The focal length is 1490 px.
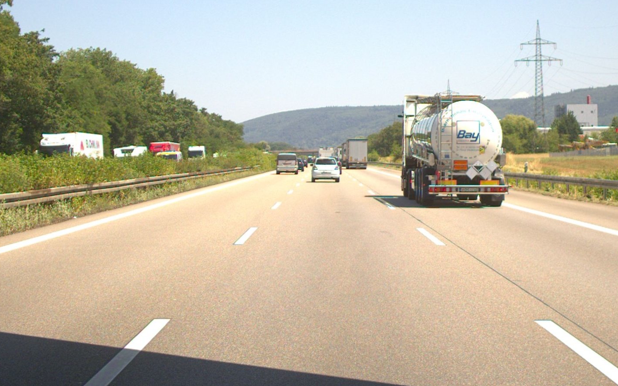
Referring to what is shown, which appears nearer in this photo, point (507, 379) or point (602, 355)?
point (507, 379)

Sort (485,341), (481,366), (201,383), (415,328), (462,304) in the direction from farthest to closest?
(462,304)
(415,328)
(485,341)
(481,366)
(201,383)

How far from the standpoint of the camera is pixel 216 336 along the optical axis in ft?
40.7

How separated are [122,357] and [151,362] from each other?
17.5 inches

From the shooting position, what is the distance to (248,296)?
626 inches

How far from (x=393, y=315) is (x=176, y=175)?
46.8 metres

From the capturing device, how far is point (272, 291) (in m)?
16.8

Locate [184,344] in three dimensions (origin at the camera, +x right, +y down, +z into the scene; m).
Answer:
(-1.00, 1.21, 12.02)

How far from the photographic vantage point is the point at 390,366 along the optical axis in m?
10.7

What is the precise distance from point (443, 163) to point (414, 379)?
1535 inches

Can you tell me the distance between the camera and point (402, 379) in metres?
10.1

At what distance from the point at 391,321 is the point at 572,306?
252 centimetres

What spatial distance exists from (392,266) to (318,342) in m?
7.96

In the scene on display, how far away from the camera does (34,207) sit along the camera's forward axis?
102 ft

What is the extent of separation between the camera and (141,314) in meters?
14.2

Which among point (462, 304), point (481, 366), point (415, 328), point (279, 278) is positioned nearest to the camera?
point (481, 366)

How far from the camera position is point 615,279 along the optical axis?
18.4 m

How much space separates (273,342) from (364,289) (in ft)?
16.1

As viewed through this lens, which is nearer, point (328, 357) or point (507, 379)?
point (507, 379)

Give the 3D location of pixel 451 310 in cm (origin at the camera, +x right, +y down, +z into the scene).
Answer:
(138, 113, 1447)

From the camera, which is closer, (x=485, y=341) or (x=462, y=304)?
(x=485, y=341)

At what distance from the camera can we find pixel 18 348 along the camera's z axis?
457 inches

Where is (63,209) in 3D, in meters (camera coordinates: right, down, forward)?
(-5.77, 0.38, 35.17)
